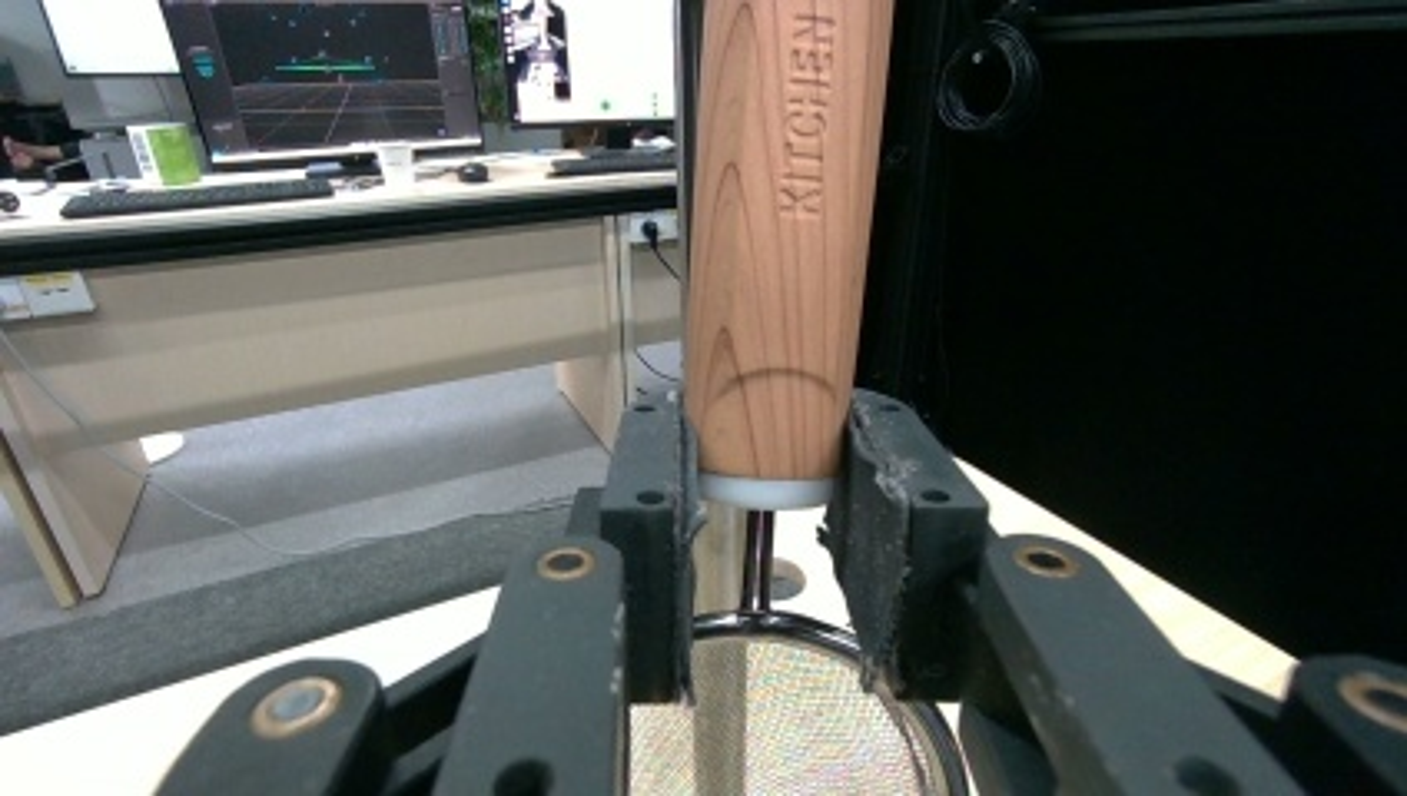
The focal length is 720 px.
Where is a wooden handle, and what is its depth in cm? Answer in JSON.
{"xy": [794, 71], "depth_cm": 8.8}
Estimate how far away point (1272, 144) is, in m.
0.810
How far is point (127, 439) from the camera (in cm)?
134.8
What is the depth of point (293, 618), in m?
1.373
